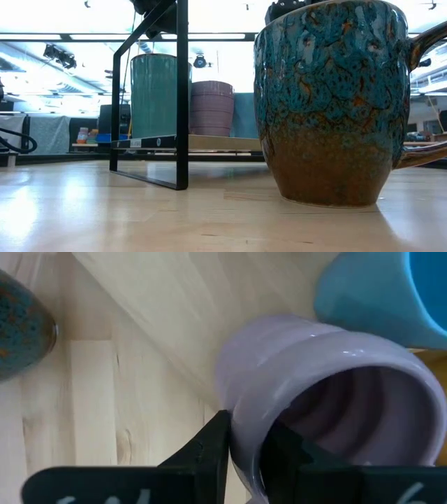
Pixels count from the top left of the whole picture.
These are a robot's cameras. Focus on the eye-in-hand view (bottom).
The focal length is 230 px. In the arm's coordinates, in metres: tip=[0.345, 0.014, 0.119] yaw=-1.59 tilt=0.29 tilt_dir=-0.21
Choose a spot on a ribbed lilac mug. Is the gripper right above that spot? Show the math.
Ribbed lilac mug: at (327, 413)
Going straight down, the gripper lands at: (243, 418)
Offset right in the image ≈ 0.055 m
Offset up in the image ≈ -0.004 m
Image right, in the arm's axes = (cos(yaw), sin(yaw)) = (cos(-1.59), sin(-1.59)) = (-0.019, -1.000)
Image up, in the arm's axes = (-sin(yaw), cos(yaw)) = (1.000, -0.019)
Move = offset right × image right + offset up × image up = 0.055 × (-0.019, -1.000) + (-0.004) × (1.000, -0.019) = (-0.005, -0.055) m
Target = tip + move = (0.345, 0.014) + (-0.005, -0.055) = (0.340, -0.041) m
Distance to move = √((-0.005)² + (-0.055)²) = 0.055 m
Lined up (within 0.02 m)? 0.055 ≥ 0.02, so no
